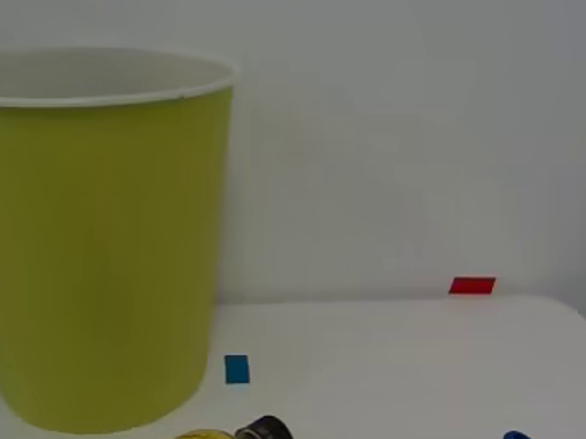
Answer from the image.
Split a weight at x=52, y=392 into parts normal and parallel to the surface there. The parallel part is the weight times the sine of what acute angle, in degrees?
84 deg.
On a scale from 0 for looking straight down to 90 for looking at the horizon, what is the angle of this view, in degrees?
68 deg.
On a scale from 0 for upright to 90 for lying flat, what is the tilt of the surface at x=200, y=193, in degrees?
8 deg.
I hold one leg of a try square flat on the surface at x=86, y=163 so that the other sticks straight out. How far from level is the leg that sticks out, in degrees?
11 deg.
